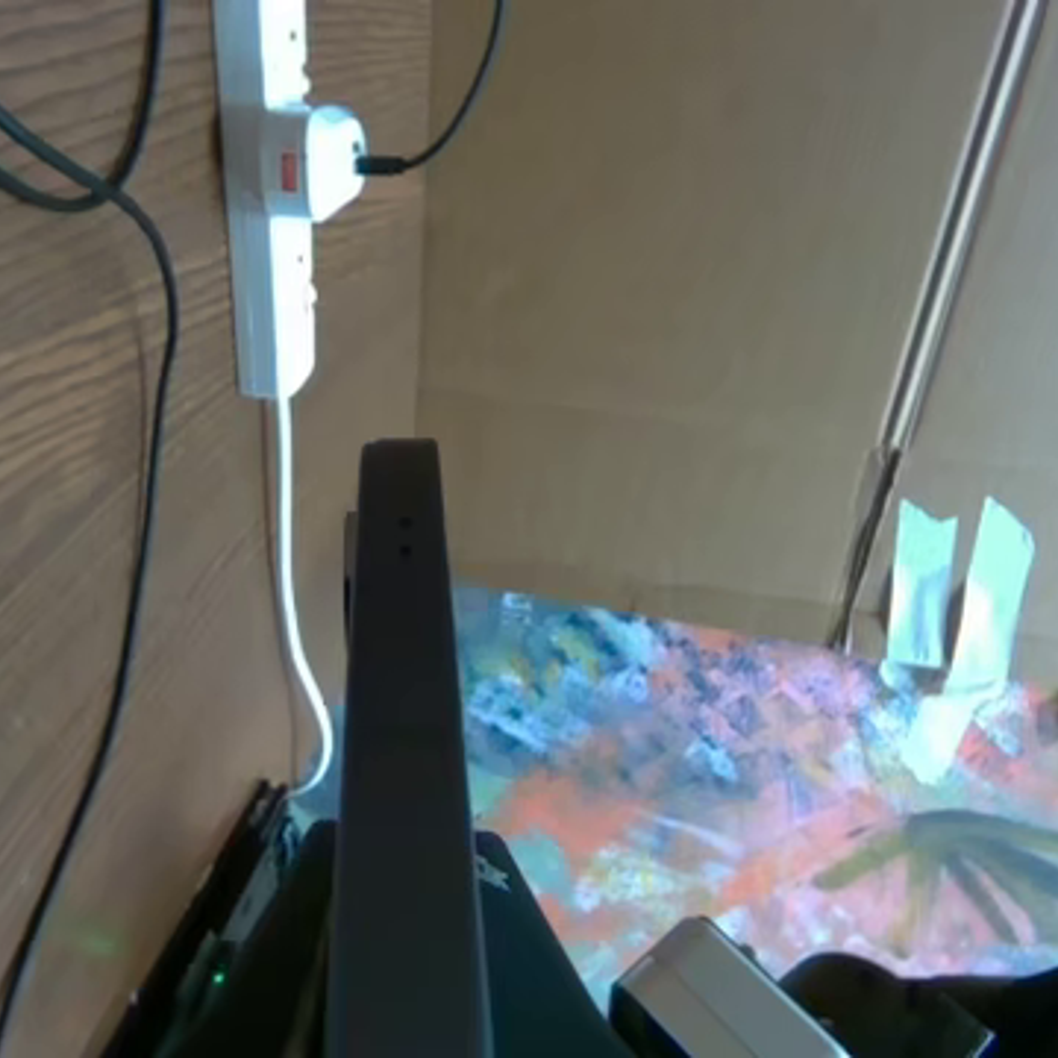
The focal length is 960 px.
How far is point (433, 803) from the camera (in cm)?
7.8
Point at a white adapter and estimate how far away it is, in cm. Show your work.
Location: (289, 142)
Edge pixels: (228, 201), (357, 193)
Span in the image = √((357 - 228)² + (201 - 193)²) = 129 px
Real span ≈ 6.4 cm
Distance = focal length × real span / span in the image = 960 × 6.4 / 129 = 47.6 cm
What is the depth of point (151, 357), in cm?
42.9
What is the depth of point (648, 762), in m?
1.05
